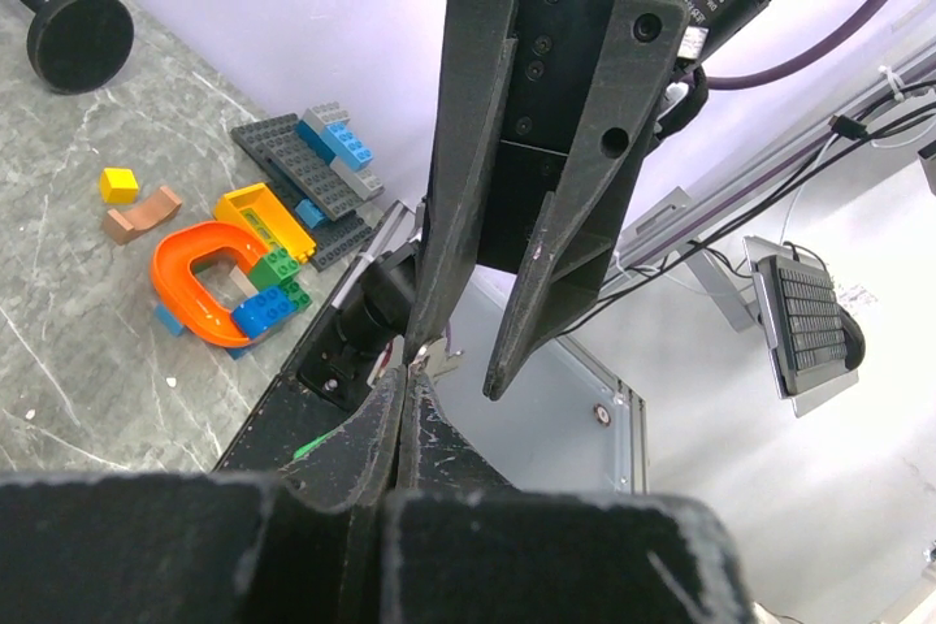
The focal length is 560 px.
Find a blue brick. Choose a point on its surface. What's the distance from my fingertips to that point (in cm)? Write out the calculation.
Where the fingertips would meet: at (409, 381), depth ≈ 14.9 cm
Blue brick: at (339, 139), depth ≈ 70.4 cm
Ahead = object depth − fingertip depth = 70.4 − 14.9 = 55.5 cm
Right of the fingertips ≈ -11.0 cm
Down from the fingertips ≈ -23.8 cm
Total distance = √(ahead² + right² + down²) = √(55.5² + (-11.0)² + (-23.8)²) = 61.4 cm
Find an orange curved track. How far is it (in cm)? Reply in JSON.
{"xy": [209, 239], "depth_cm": 55.4}
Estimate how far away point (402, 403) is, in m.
0.115
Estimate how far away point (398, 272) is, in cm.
55.2
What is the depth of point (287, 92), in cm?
80.3
